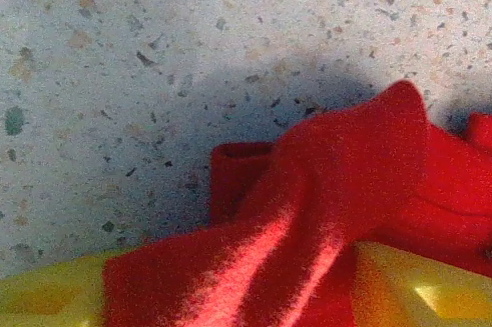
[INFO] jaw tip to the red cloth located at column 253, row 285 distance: 23 millimeters.
